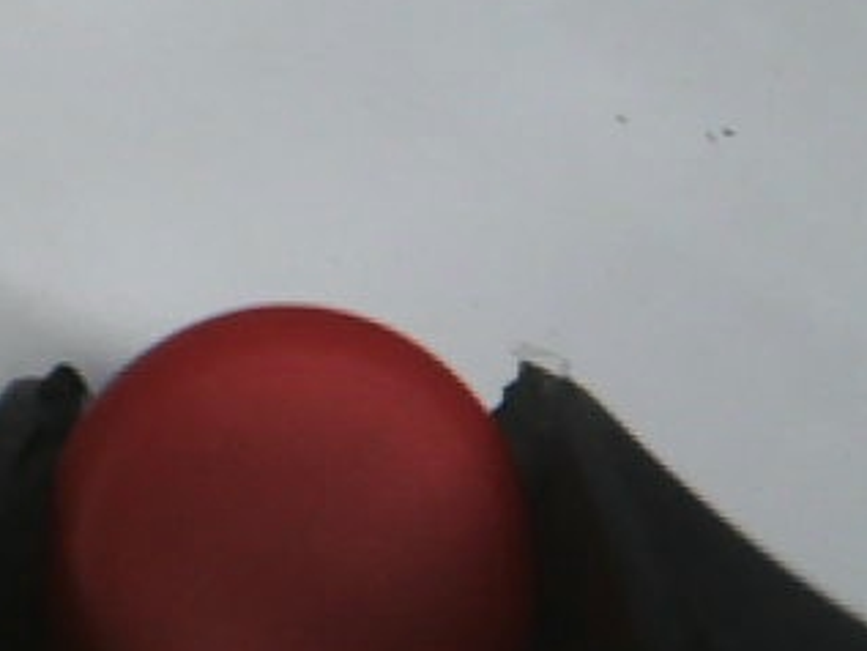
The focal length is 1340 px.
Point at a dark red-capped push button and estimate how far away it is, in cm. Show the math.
Position in the image: (291, 567)
Edges: (56, 579), (531, 579)
Size in the image = 531 − 56 = 475 px
True size ≈ 3.5 cm
Distance from the camera = focal length × true size ÷ size in the image = 1340 × 3.5 ÷ 475 = 9.9 cm
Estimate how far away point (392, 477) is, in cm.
10.0
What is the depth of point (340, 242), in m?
0.194
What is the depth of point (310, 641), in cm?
9.5
